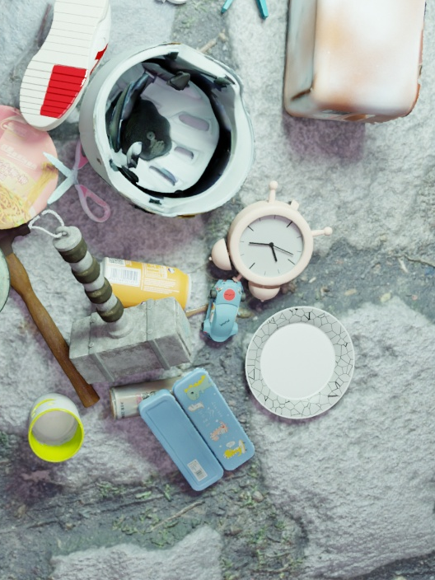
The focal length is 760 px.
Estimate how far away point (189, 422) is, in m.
1.201
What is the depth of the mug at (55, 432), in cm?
116.6
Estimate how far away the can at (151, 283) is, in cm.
117.9
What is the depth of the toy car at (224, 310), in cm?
121.0
